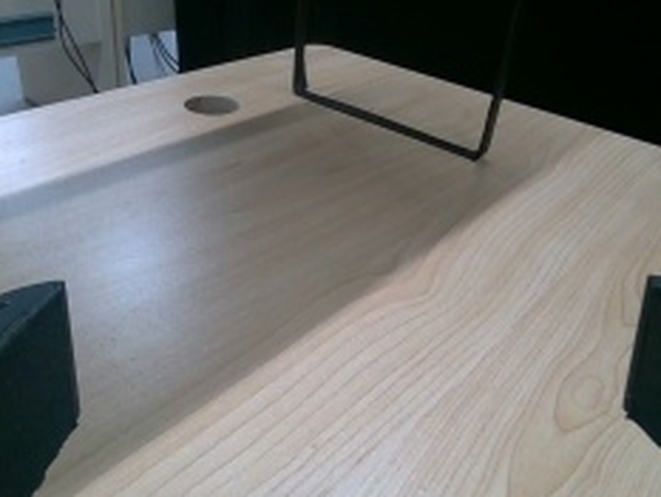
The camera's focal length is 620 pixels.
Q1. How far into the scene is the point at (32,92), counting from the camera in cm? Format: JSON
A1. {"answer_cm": 196.2}

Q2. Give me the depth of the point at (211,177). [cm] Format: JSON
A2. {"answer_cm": 43.0}

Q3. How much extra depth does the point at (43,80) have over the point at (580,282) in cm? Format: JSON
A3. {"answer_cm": 148.6}

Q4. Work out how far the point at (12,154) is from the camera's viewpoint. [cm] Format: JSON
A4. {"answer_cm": 43.2}

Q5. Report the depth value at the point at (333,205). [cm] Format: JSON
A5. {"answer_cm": 41.0}

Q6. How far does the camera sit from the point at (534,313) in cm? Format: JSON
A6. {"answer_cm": 32.5}

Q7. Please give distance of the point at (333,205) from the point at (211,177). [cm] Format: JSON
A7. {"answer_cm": 9.0}

